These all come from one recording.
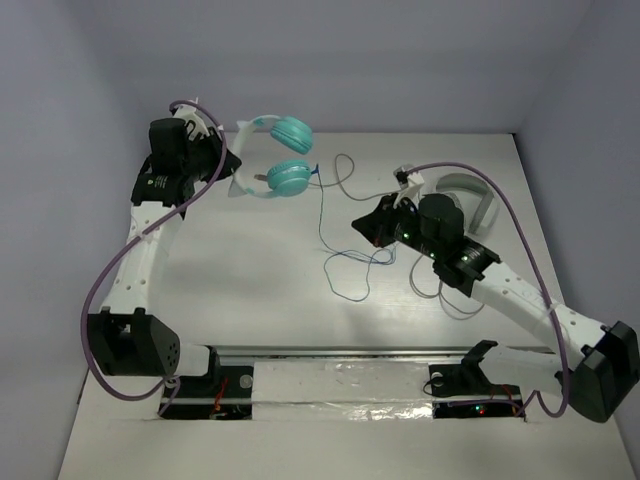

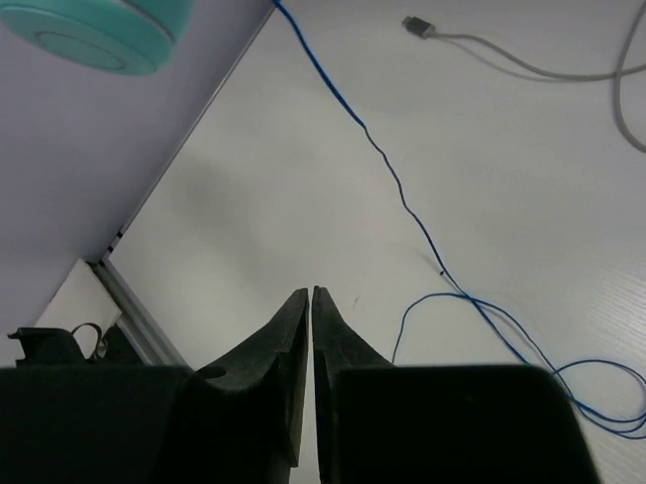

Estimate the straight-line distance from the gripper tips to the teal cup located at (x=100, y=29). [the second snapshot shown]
0.136 m
